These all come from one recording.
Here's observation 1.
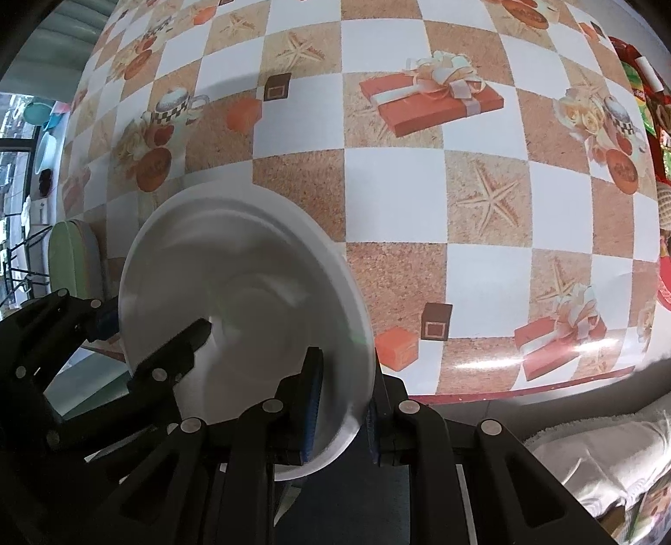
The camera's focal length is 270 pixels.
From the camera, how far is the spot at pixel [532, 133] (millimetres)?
141
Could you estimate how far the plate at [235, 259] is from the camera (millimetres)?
135
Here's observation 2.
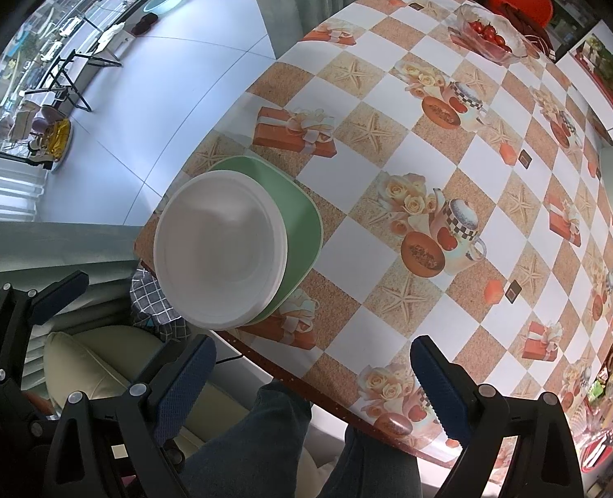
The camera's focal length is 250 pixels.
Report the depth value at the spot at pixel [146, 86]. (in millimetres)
828
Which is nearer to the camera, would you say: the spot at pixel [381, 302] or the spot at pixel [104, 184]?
spot at pixel [381, 302]
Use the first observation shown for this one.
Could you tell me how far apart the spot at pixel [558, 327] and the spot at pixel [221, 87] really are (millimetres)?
338
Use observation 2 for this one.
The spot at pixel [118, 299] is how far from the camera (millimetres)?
705
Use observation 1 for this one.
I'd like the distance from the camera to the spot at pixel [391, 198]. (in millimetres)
163
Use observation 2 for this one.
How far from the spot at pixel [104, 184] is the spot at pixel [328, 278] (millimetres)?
1137
